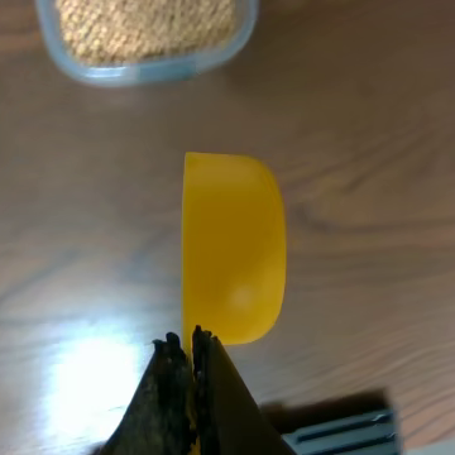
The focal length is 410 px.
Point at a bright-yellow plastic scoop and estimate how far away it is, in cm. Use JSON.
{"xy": [235, 247], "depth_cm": 10.8}
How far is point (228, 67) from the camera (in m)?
0.38
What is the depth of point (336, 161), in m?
0.39
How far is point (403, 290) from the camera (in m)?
0.40
